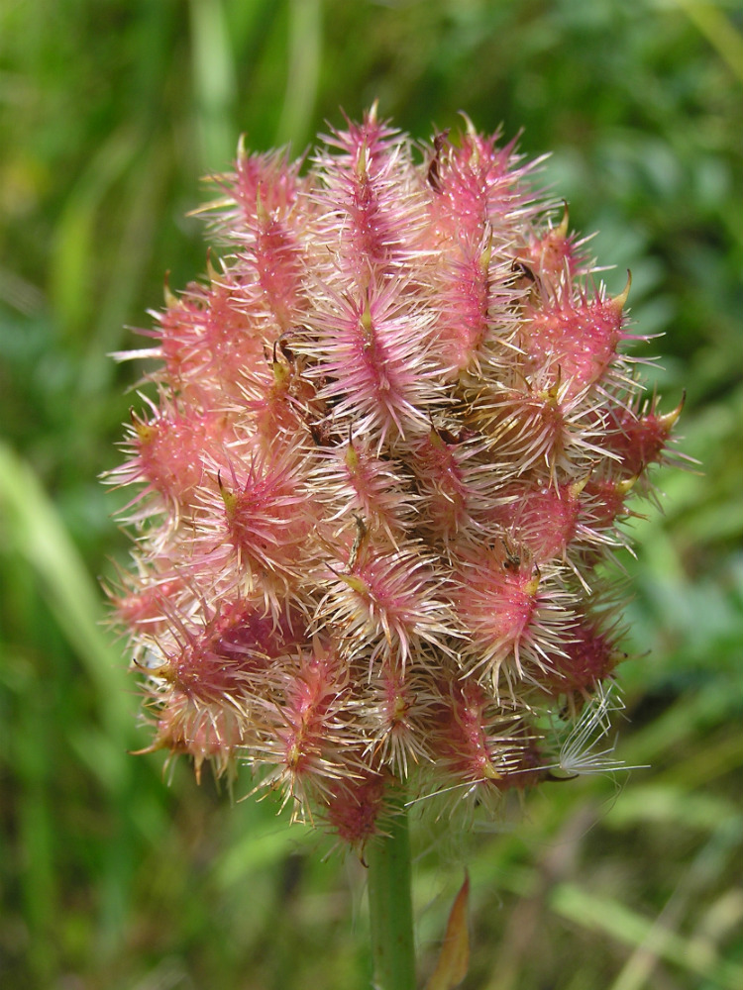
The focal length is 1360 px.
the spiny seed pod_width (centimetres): 3.9
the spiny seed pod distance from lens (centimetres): 9.6
